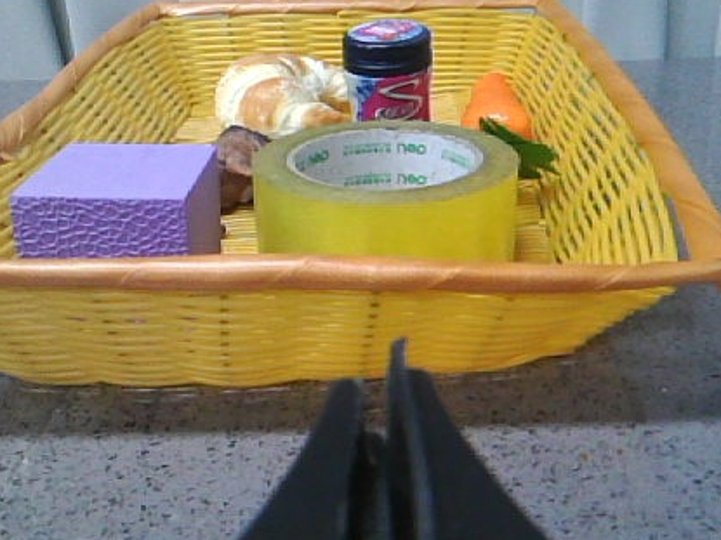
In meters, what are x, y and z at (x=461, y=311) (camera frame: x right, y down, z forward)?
(0.031, 0.013, 0.263)

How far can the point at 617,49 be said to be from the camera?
732 mm

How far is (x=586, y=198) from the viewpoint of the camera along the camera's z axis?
365 mm

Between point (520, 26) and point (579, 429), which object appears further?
point (520, 26)

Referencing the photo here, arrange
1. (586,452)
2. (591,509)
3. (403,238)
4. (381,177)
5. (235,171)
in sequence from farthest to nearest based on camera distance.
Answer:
(235,171) > (381,177) > (403,238) > (586,452) > (591,509)

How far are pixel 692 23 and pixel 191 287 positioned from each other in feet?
2.04

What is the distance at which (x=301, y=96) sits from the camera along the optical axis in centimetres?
48.8

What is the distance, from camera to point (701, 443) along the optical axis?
0.27 meters

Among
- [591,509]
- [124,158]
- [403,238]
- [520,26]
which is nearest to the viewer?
[591,509]

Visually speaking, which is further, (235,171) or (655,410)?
(235,171)

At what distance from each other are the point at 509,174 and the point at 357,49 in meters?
0.15

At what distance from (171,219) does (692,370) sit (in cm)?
18.9

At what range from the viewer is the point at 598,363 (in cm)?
31.0

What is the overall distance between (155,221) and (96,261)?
46 millimetres

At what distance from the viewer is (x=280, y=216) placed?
0.32 metres

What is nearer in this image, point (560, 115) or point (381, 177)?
point (381, 177)

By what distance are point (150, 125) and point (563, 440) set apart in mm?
337

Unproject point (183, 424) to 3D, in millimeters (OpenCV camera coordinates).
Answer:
(-59, 51, 291)

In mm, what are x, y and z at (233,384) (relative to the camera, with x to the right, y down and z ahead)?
(-44, 40, 303)

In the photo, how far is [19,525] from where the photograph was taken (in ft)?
0.83

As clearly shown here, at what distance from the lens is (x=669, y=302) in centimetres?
34.6

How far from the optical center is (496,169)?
33.4cm

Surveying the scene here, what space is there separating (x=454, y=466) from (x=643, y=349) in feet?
0.81
